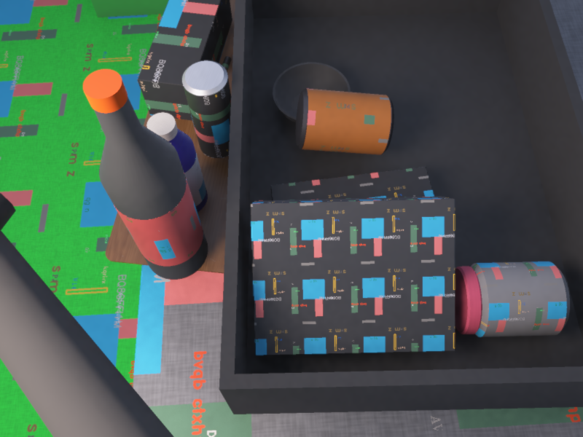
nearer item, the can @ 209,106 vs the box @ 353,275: The box.
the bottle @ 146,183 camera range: 52.6 centimetres.
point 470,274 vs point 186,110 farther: Point 186,110.
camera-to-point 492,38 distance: 87.1 centimetres.
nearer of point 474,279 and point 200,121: Point 474,279.
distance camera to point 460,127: 79.3 centimetres.
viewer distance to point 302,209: 58.8 centimetres.
